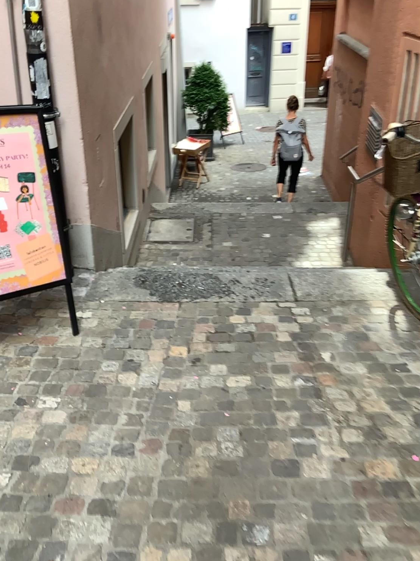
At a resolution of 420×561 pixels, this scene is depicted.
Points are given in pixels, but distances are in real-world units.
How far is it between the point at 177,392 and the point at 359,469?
33.2 inches

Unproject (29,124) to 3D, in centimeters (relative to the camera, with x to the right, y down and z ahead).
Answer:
(-87, -75, 291)

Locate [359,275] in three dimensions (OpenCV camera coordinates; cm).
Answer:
(95, -3, 389)

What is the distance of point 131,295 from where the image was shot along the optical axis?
3.63 meters

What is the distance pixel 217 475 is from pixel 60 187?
180 cm

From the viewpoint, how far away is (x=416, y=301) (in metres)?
3.51

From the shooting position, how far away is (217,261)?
4.54 metres

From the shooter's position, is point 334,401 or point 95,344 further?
point 95,344

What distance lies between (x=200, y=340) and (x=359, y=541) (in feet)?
4.60

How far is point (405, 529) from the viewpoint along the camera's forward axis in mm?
1936

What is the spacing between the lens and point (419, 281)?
347 cm

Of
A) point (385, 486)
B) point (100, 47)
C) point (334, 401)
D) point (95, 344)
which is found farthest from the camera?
point (100, 47)

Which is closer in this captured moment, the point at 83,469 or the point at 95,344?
the point at 83,469

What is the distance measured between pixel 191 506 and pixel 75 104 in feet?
7.55

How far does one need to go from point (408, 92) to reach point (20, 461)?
3.41 meters

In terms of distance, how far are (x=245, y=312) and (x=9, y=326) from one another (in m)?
1.27

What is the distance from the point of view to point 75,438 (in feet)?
7.72

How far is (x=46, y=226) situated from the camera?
3.01m

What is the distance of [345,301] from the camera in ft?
11.6

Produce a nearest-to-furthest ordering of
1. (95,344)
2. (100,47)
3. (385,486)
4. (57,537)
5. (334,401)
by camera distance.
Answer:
(57,537)
(385,486)
(334,401)
(95,344)
(100,47)

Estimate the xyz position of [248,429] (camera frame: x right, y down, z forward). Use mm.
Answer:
(152, 584, 2422)

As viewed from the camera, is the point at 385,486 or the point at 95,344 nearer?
the point at 385,486

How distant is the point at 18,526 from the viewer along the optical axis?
1.94 metres
